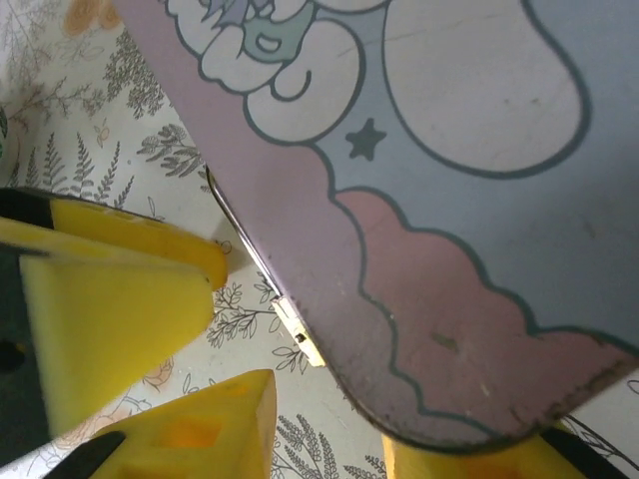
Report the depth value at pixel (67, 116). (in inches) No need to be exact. ~10 inches.
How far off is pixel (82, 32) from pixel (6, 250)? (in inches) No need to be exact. ~10 inches.
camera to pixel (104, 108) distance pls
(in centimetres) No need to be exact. ~22 centimetres.
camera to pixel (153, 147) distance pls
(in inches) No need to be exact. ~8 inches.
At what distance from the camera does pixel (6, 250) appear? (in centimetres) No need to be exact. ~7 centimetres.
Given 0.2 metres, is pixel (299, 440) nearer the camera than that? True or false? True.
